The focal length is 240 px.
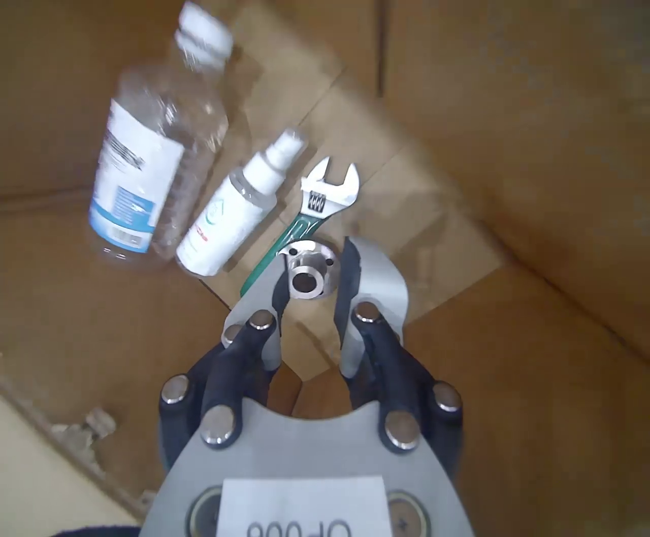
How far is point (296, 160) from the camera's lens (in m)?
0.182

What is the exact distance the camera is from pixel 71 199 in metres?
0.201

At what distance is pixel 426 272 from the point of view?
0.185 meters

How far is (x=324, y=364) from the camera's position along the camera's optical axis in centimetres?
24.4

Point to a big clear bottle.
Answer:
(153, 168)

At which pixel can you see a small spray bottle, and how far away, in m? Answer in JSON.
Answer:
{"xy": [231, 214], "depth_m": 0.171}

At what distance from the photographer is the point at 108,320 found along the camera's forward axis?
6.70 inches

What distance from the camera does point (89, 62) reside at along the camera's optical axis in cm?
14.0

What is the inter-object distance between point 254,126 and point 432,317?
199mm

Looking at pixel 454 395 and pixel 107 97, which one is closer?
pixel 454 395

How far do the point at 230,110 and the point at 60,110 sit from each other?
0.365 feet

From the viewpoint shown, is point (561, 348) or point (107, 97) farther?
point (107, 97)

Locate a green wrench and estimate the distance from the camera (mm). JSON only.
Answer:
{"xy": [325, 196], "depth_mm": 177}

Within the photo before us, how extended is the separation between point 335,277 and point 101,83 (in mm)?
216

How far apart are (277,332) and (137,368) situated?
5.67 inches

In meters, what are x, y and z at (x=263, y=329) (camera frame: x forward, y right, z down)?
(0.082, -0.017, 0.023)

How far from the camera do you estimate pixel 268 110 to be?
0.174m

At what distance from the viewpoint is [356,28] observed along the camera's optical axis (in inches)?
3.16

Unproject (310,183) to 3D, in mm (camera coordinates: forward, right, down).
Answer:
(177, -3, -55)

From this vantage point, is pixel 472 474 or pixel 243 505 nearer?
pixel 243 505
